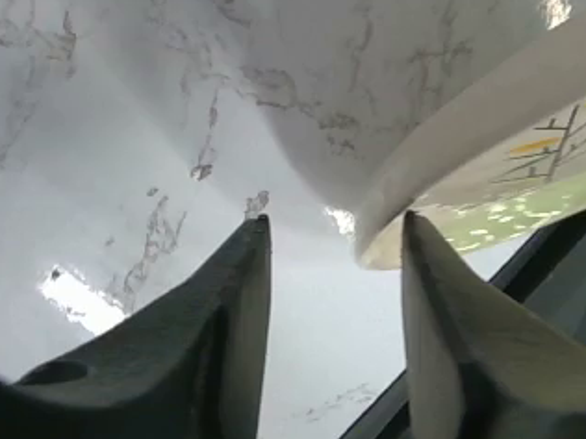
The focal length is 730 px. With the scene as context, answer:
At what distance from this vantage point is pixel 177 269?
0.690 feet

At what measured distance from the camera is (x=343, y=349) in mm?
284

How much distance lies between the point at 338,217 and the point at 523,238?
12.8 cm

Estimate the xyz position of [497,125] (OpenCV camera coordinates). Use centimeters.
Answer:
(3.6, -1.7, 12.4)

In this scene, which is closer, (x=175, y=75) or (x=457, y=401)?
(x=457, y=401)

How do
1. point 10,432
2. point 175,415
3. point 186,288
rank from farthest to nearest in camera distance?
point 186,288
point 175,415
point 10,432

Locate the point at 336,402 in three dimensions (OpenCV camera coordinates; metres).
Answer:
(0.018, 0.073, 0.302)

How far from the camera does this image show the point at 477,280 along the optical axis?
0.106 metres

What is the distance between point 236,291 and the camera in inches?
4.09

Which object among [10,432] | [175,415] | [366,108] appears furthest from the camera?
[366,108]

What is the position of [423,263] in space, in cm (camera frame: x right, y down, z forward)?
(2.0, 0.7, 11.2)

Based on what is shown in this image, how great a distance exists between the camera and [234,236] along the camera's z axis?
0.130 meters

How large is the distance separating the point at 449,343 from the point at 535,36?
0.203 meters

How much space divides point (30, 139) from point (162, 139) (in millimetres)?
33

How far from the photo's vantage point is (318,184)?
0.227m

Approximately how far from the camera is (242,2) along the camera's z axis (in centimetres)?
17.6

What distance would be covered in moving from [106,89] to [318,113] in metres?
0.066

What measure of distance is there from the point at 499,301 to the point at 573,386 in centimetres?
6.0

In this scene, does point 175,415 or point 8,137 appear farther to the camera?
point 8,137

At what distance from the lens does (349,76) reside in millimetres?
212

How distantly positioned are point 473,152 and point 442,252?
0.84 inches

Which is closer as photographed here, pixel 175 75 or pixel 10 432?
pixel 10 432

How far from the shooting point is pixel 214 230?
211 mm
